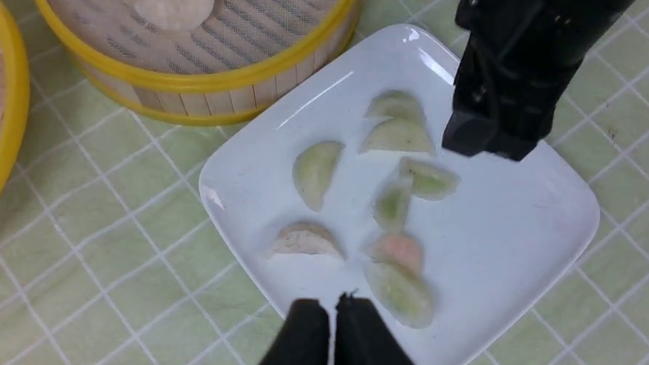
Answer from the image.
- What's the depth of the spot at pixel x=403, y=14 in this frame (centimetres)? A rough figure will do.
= 56
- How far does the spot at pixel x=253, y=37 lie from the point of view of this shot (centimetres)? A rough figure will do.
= 51
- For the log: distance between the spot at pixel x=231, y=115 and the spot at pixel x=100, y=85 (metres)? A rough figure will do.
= 0.10
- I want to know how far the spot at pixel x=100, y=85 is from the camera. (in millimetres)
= 506
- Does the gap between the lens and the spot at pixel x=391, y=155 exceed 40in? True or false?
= False.
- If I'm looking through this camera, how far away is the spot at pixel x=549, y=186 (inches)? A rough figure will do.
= 20
